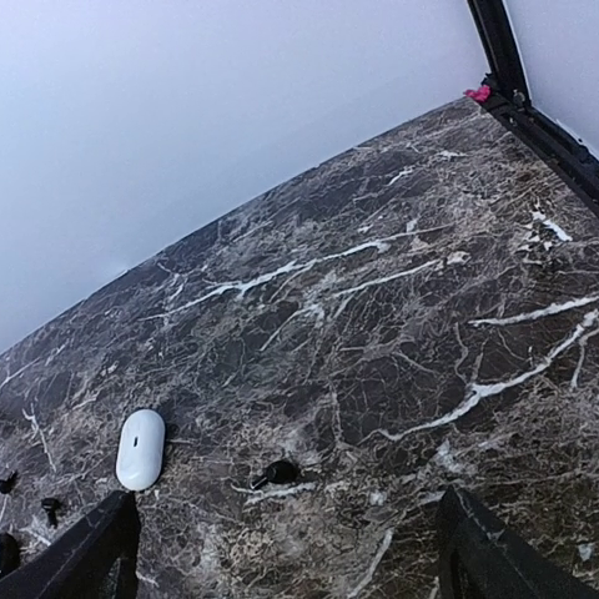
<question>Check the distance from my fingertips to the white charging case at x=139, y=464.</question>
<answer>Roughly 22.9 centimeters.</answer>
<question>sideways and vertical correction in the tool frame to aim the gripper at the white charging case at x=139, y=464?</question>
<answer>Left: 10.8 centimeters / down: 14.3 centimeters.</answer>
